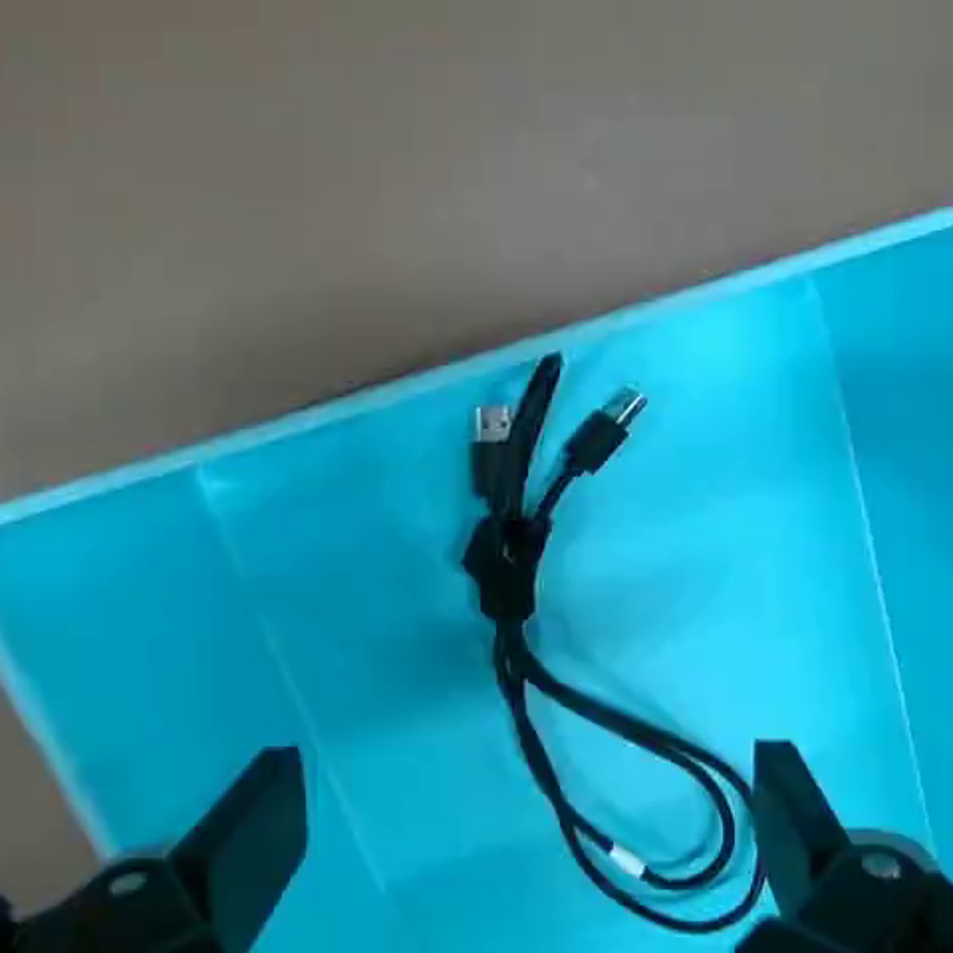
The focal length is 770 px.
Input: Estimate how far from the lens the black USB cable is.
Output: 268 millimetres.
